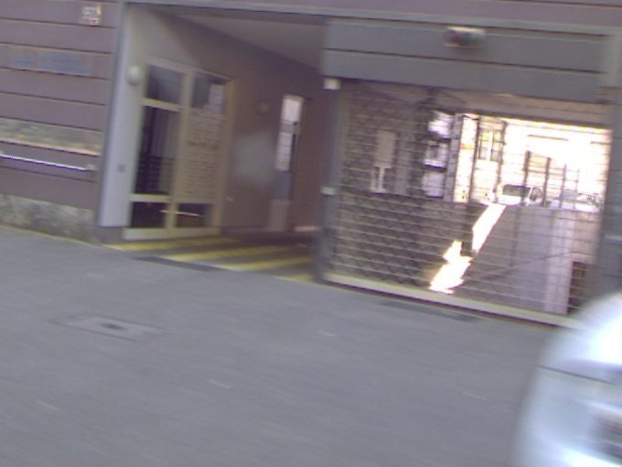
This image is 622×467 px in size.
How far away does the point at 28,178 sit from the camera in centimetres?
1191

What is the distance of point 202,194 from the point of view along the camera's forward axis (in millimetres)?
13733

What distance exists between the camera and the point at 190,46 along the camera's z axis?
1261 centimetres

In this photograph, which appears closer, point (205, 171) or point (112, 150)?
point (112, 150)

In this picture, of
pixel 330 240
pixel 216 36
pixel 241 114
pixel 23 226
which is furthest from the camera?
pixel 241 114

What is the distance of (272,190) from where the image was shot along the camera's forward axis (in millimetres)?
15459

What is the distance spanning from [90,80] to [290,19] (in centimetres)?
275

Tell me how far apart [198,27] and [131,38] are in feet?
5.08

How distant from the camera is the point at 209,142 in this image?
44.8ft

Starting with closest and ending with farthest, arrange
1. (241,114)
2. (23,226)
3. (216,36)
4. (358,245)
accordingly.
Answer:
(358,245) → (23,226) → (216,36) → (241,114)

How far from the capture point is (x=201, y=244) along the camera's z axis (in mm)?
13136

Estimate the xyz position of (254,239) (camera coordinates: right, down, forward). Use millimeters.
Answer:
(-888, 83, 14490)

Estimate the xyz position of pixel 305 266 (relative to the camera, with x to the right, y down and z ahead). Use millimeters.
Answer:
(-55, 407, 12046)

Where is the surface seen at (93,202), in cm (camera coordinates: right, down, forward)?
(-272, -38, 1149)

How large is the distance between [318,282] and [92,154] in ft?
11.2

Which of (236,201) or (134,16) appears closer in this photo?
(134,16)

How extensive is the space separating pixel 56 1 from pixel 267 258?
4238mm

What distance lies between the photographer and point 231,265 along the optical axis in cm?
1128

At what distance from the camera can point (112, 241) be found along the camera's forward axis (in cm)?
1180

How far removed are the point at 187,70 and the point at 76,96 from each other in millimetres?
1900

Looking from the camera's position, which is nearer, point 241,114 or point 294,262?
point 294,262

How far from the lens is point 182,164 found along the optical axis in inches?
516

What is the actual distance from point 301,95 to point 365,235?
5329 millimetres
